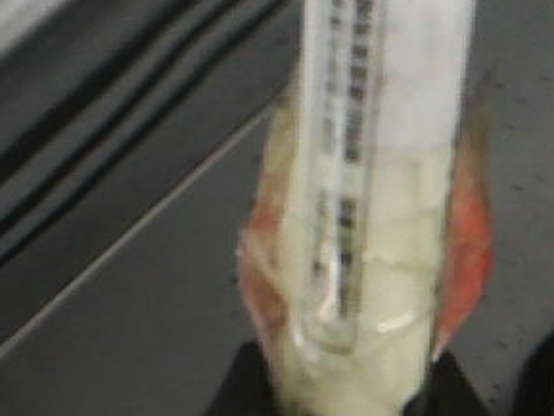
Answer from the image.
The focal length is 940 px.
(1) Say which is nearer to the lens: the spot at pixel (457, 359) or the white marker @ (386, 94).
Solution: the white marker @ (386, 94)
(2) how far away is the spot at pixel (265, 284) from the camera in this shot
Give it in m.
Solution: 0.098 meters
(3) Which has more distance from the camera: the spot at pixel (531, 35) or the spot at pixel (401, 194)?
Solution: the spot at pixel (531, 35)
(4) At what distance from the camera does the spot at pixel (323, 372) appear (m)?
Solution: 0.092 meters
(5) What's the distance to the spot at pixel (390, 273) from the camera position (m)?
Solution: 0.086 meters
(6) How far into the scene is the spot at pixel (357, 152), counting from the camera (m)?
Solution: 0.081 meters
